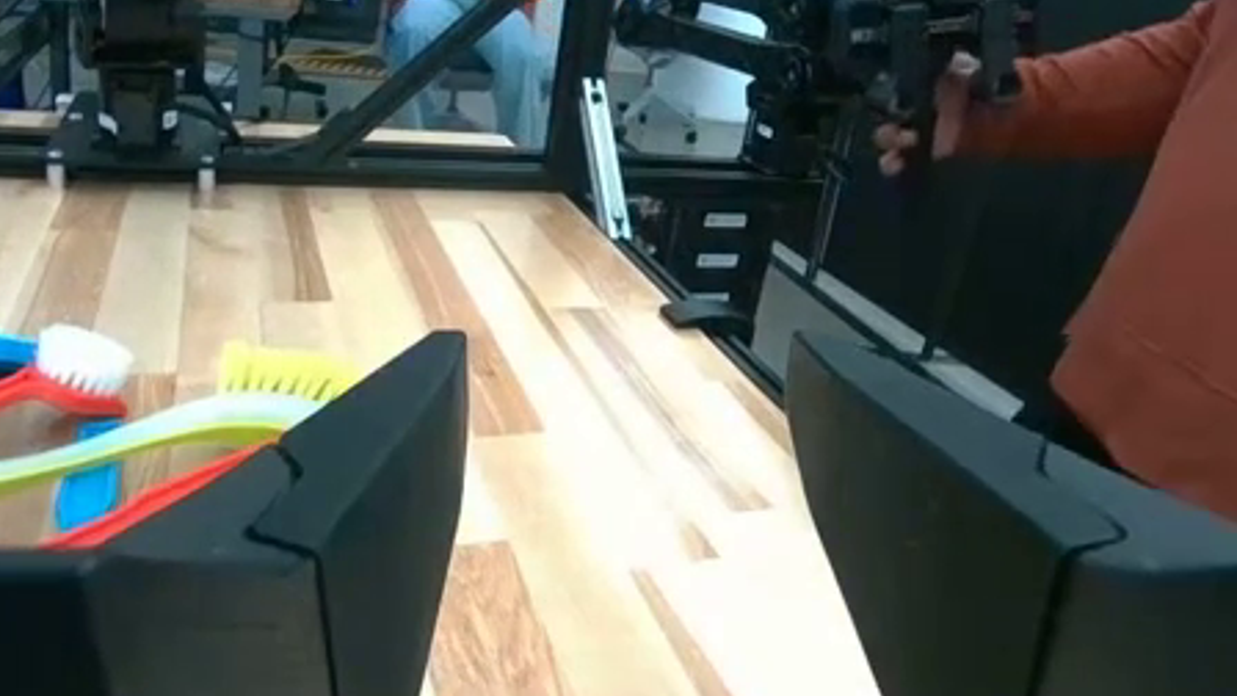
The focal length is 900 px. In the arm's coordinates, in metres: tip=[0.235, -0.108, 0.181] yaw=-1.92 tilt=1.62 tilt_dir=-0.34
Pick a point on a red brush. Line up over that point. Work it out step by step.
Red brush: pixel (78, 377)
Going straight down, the gripper lands: below the picture
Offset right in the picture ≈ -0.203 m
Offset up in the picture ≈ 0.251 m
Picture right, in the arm's axes = (cos(yaw), sin(yaw)) = (cos(-1.92), sin(-1.92)) = (-0.342, -0.940)
Picture up, in the arm's axes = (-sin(yaw), cos(yaw)) = (0.940, -0.342)
Move = offset right × picture right + offset up × picture up = -0.203 × (-0.342, -0.940) + 0.251 × (0.940, -0.342) = (0.305, 0.105) m
New position = tip + move = (0.235, -0.108) + (0.305, 0.105) = (0.540, -0.003) m
Length of the move = √(0.305² + 0.105²) = 0.323 m
Lined up already (within 0.02 m)? 0.323 ≥ 0.02, so no
